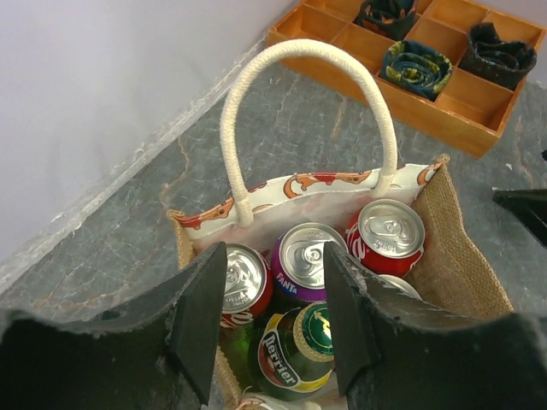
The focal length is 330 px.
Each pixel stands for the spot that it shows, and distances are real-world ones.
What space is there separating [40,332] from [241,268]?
212 millimetres

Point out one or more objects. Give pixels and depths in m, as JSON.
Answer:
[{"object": "purple Fanta can", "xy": [313, 254], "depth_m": 0.255}, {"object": "green Perrier bottle", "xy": [301, 348], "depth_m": 0.161}]

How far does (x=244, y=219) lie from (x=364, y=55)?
0.395 m

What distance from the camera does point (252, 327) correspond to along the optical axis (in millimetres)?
261

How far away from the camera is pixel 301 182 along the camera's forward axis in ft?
0.841

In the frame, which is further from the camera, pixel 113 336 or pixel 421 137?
pixel 421 137

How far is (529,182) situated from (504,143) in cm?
6.5

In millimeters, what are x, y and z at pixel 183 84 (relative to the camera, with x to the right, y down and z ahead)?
(-118, -148, 410)

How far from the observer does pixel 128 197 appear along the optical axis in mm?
400

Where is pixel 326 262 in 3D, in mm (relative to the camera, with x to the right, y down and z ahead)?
(19, 23, 132)

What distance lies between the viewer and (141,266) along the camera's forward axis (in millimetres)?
362

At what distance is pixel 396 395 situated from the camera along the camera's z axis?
0.061 m

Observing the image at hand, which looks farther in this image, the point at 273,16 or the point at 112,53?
the point at 273,16

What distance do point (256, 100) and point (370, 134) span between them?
0.169 meters

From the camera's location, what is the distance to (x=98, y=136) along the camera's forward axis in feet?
1.127

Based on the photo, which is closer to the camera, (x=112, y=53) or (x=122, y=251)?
(x=112, y=53)

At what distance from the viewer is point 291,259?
10.03 inches

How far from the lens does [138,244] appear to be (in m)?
0.373
